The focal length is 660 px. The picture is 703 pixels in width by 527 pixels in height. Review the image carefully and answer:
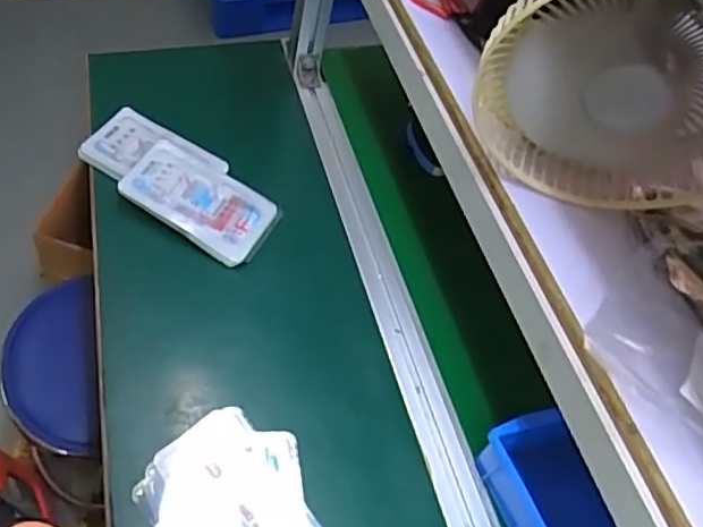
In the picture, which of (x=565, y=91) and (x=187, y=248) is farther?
(x=187, y=248)

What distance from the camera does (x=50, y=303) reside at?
39.39 inches

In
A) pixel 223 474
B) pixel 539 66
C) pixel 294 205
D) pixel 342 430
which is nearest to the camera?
pixel 539 66

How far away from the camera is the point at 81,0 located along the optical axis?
6.490 ft

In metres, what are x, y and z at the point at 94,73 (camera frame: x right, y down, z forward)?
(-0.376, -0.281, 0.896)

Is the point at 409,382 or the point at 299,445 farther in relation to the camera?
the point at 409,382

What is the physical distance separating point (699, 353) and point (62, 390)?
0.79 m

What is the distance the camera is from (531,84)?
52.7 centimetres

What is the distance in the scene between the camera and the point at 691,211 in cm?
54.3

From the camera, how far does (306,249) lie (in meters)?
0.79

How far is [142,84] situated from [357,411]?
554mm

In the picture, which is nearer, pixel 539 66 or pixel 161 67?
pixel 539 66

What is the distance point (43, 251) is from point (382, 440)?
2.683ft

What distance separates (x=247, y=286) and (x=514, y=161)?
1.047 feet

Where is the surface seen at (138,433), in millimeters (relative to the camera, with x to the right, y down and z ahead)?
(-206, 165, 623)

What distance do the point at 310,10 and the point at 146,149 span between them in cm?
28.8

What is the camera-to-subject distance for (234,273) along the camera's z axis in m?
0.73

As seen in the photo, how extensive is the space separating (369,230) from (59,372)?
52.1 centimetres

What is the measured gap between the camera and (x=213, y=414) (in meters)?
0.64

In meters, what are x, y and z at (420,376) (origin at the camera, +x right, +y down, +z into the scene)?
(0.063, 0.115, 0.731)

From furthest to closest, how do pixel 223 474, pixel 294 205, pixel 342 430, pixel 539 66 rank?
1. pixel 294 205
2. pixel 342 430
3. pixel 223 474
4. pixel 539 66

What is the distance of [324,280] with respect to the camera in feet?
2.54

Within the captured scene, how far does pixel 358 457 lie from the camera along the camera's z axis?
66.2cm
